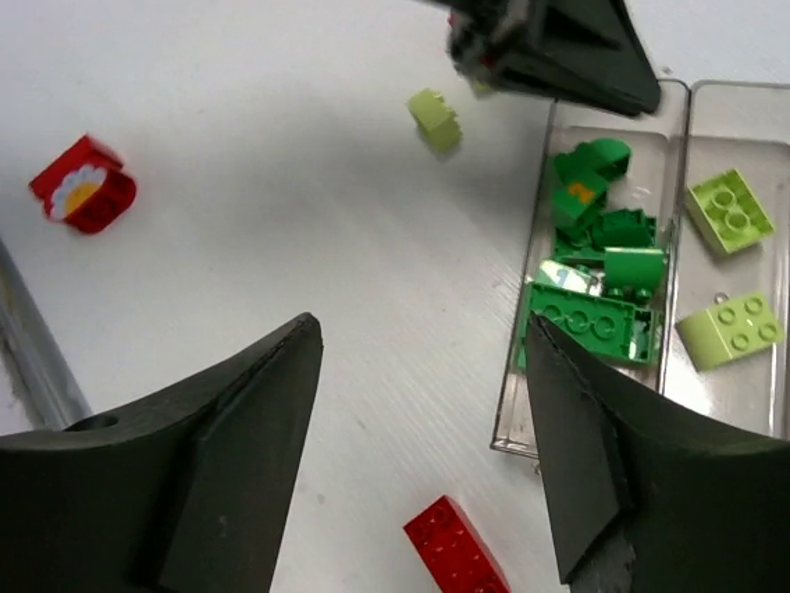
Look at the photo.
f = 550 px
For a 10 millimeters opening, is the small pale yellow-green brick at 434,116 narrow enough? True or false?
False
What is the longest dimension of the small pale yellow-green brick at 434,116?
45 millimeters
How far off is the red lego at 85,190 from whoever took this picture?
424 millimeters
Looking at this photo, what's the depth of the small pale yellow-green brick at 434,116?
380 millimeters
